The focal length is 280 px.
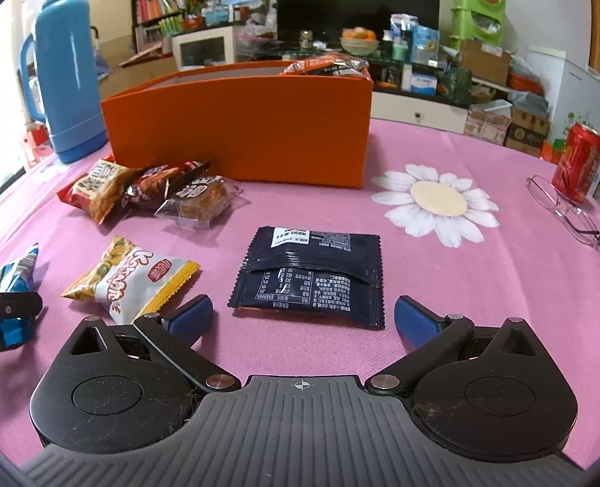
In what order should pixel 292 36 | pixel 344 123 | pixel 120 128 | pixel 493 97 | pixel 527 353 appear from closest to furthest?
pixel 527 353
pixel 344 123
pixel 120 128
pixel 493 97
pixel 292 36

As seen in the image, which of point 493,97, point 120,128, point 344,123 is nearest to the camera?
point 344,123

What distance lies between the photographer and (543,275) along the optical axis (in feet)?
0.546

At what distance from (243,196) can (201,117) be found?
0.084m

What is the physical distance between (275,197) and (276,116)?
0.071 m

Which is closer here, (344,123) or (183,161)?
(344,123)

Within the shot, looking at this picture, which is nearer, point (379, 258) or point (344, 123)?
point (379, 258)

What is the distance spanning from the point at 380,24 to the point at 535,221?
1.614m

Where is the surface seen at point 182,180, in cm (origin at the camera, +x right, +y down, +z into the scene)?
(-10.2, -4.6, 21.3)

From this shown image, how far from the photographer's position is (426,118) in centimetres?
129.5

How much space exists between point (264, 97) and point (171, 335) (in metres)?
0.194

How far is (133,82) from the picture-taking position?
1.127 meters

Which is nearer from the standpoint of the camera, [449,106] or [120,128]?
[120,128]

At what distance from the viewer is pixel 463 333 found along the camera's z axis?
7.7cm

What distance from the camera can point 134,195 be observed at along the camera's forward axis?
0.700 ft

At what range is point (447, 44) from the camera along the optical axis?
1329 mm

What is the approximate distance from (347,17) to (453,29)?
2.333ft

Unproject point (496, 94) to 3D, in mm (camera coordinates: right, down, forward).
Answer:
(1072, -798, 1158)

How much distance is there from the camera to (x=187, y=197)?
0.636 ft

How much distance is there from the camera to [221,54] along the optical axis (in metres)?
1.439

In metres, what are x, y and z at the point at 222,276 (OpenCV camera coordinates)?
(-0.053, 0.026, 0.173)

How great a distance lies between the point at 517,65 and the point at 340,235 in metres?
1.763

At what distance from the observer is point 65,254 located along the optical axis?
183 millimetres
